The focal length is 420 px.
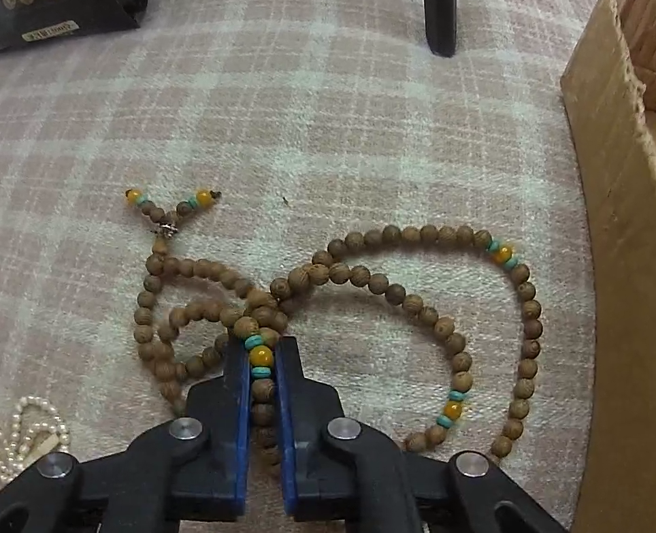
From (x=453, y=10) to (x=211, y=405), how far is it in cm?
19.4

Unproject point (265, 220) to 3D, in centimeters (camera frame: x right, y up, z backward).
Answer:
(-2.2, 1.6, -14.7)

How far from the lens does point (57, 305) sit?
0.139 meters

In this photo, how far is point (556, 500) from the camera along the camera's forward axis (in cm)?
11.0

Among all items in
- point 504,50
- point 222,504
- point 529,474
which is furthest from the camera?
point 504,50

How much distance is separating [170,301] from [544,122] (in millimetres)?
169

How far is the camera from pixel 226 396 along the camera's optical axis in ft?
0.300

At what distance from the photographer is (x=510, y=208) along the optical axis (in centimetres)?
14.4

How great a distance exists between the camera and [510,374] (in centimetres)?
12.6

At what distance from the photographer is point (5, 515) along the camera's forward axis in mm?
44

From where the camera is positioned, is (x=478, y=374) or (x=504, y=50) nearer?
(x=478, y=374)

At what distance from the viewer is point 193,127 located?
163 mm

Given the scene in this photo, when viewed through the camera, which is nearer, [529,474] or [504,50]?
[529,474]

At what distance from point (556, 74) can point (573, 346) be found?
0.419 ft

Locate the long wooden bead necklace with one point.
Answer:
[386,288]

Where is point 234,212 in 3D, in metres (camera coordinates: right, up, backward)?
(-0.034, 0.019, -0.149)

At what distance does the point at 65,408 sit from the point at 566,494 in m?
0.180

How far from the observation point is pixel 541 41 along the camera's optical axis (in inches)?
6.90

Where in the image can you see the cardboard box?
(616, 199)
